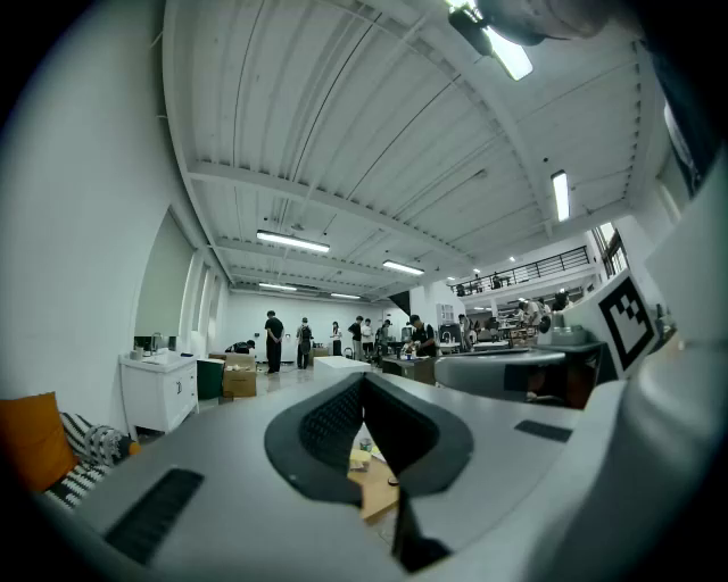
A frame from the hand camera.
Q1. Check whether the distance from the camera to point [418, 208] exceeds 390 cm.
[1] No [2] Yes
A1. 1

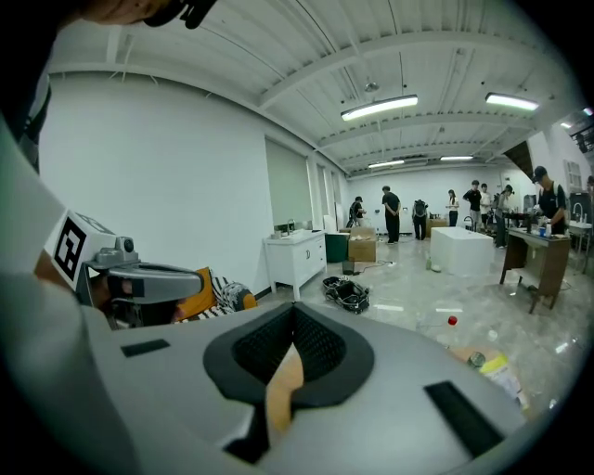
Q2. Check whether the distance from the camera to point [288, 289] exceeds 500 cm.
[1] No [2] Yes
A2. 1

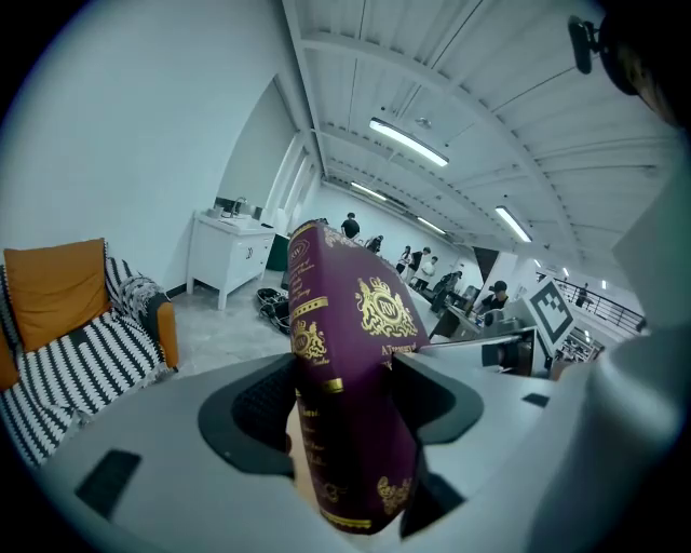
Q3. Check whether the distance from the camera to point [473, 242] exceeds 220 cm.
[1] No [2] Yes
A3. 2

